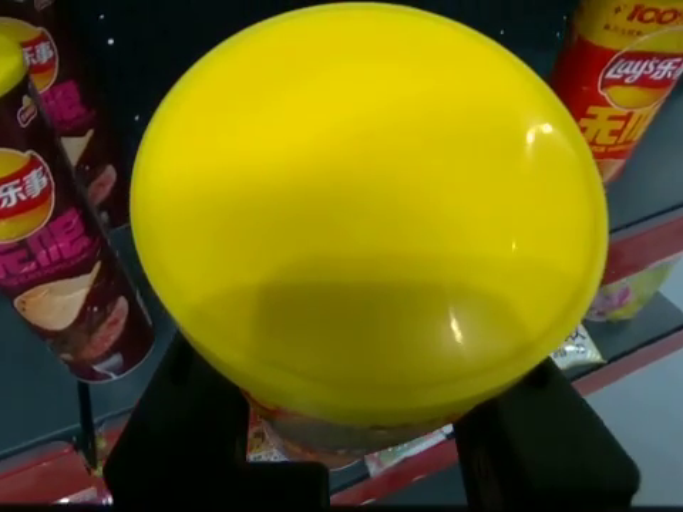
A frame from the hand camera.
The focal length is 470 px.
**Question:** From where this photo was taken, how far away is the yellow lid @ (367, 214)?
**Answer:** 67 millimetres

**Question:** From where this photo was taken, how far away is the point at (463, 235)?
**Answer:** 67 millimetres

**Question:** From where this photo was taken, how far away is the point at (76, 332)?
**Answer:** 253 millimetres

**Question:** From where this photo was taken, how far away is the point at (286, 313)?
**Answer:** 61 millimetres

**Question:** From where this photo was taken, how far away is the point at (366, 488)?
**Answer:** 655 millimetres

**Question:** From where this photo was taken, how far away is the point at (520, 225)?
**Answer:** 68 millimetres

